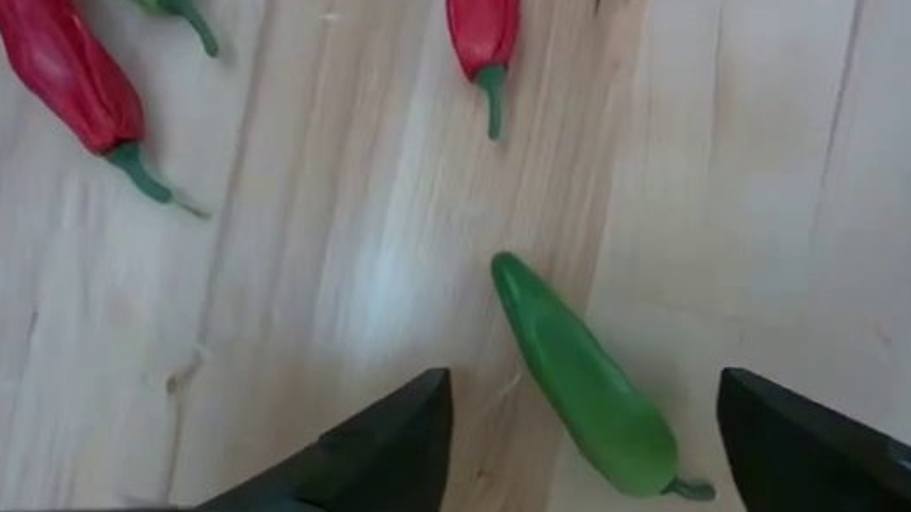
Prompt: In the camera's image, would moving the long green pepper at pixel (x=616, y=423) straight to the left head it toward the small red chili at pixel (x=67, y=69)?
Response: Yes

Prompt: Scanning this photo from top to bottom, which do you reach first, the small red chili at pixel (x=67, y=69) or the long green pepper at pixel (x=616, y=423)?
Response: The small red chili

Prompt: A lid slides in horizontally and hides the small red chili at pixel (x=67, y=69) only after hiding the long green pepper at pixel (x=616, y=423). From which side of the image does it enter: left or right?
Response: Right

